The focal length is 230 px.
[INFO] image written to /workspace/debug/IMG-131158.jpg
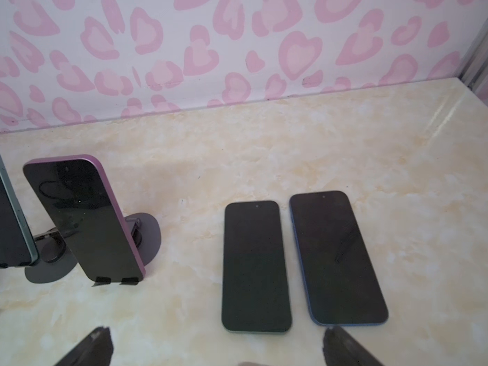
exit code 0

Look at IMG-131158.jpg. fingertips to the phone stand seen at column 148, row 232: 24.1 centimetres
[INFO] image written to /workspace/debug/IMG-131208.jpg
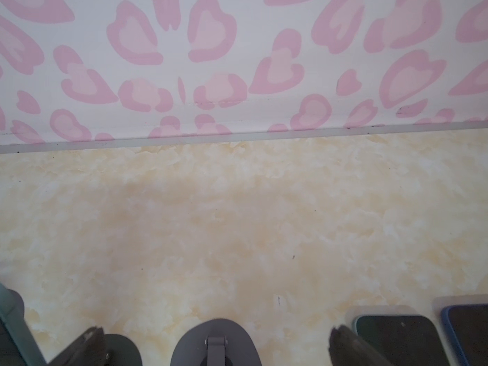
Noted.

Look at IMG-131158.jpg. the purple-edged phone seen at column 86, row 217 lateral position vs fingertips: left by 12.1 centimetres
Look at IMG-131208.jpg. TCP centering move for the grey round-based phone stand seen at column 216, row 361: right by 0.2 centimetres, then down by 11.6 centimetres
